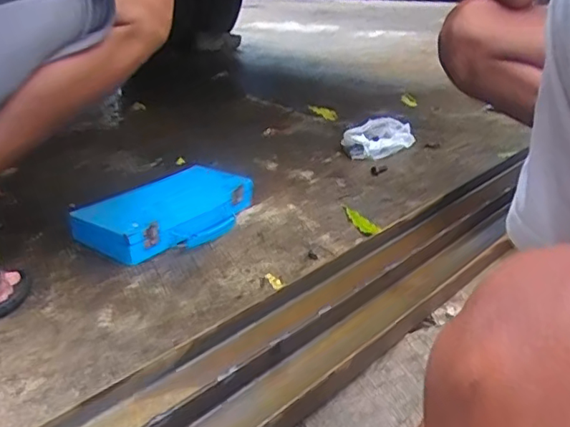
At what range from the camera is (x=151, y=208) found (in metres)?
0.895

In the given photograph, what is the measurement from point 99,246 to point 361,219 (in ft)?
1.496

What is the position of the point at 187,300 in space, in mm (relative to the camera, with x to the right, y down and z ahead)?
(-135, 121, 766)

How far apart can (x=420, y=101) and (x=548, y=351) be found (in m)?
1.772

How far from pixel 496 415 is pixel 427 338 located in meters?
0.579

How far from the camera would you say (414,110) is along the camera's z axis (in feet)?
5.788

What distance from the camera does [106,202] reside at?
890mm

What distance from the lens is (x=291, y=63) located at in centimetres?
287.0

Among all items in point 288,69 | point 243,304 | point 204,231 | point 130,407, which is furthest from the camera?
point 288,69

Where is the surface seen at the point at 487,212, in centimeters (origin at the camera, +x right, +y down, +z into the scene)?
(34.9, -0.2, 95.2)

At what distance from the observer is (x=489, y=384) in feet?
0.583

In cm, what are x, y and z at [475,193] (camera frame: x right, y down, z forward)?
(35.4, -3.8, 102.3)

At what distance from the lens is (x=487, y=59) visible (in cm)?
76.9

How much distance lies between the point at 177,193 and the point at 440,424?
2.696 feet

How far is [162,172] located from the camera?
1.246m

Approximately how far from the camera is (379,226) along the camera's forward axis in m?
0.983

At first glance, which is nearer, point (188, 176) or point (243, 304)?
point (243, 304)

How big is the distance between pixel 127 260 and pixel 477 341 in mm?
720

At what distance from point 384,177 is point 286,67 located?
1.735m

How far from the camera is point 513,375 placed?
0.175 meters

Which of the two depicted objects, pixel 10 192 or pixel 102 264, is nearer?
pixel 102 264

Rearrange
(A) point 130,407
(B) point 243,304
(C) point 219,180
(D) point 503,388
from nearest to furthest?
(D) point 503,388
(A) point 130,407
(B) point 243,304
(C) point 219,180
